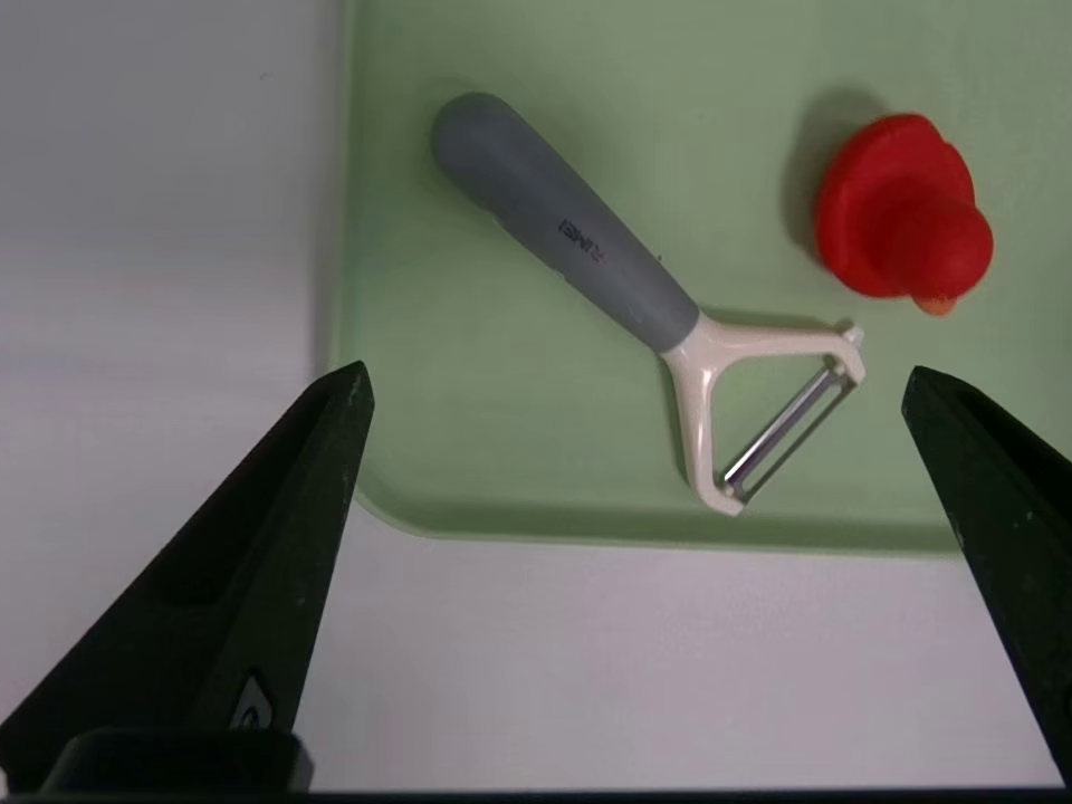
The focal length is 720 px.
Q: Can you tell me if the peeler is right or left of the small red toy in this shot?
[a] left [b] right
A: a
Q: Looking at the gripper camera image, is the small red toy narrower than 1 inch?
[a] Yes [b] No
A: b
